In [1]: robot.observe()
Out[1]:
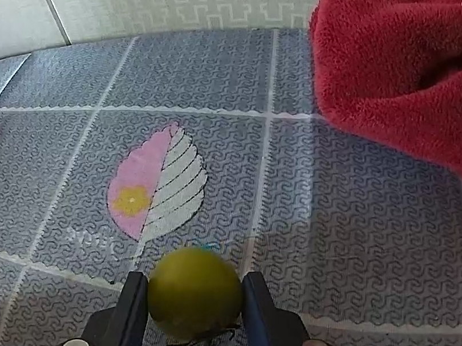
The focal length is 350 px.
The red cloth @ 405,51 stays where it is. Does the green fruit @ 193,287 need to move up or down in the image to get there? Up
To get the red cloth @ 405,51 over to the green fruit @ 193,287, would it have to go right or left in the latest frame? Left
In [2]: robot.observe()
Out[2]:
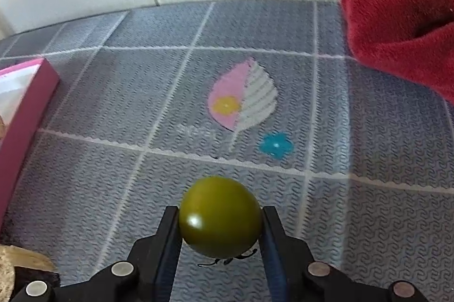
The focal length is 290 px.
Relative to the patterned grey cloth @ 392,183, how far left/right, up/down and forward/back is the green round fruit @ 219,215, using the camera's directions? 9.9 cm to the left / 0.1 cm down / 4.5 cm back
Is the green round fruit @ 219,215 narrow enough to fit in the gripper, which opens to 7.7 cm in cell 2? Yes
